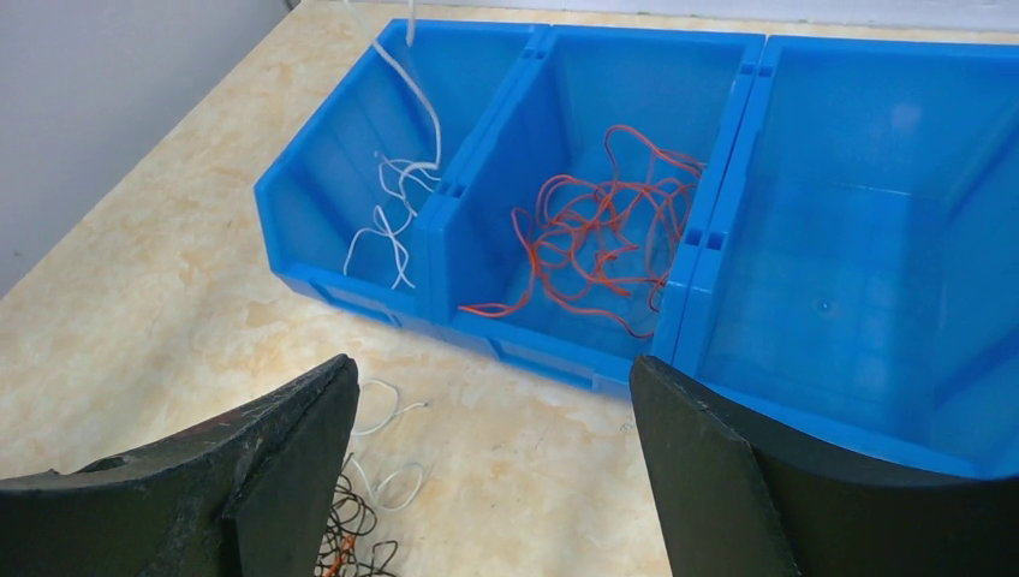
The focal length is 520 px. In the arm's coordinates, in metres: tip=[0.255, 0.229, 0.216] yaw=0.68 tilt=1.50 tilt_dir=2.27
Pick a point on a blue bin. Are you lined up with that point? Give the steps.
Blue bin: pixel (660, 81)
Going straight down, the gripper lands at: (577, 520)
Offset right in the image ≈ 0.093 m
Offset up in the image ≈ 0.277 m
Image right, in the arm's axes = (cos(yaw), sin(yaw)) = (cos(0.68), sin(0.68)) = (0.778, 0.629)
Image up, in the arm's axes = (-sin(yaw), cos(yaw)) = (-0.629, 0.778)
Move = offset right × image right + offset up × image up = 0.093 × (0.778, 0.629) + 0.277 × (-0.629, 0.778) = (-0.102, 0.274) m
New position = tip + move = (0.255, 0.229) + (-0.102, 0.274) = (0.153, 0.503) m
Distance to move = √((-0.102)² + 0.274²) = 0.292 m
Lined up (within 0.02 m)? 0.292 ≥ 0.02, so no
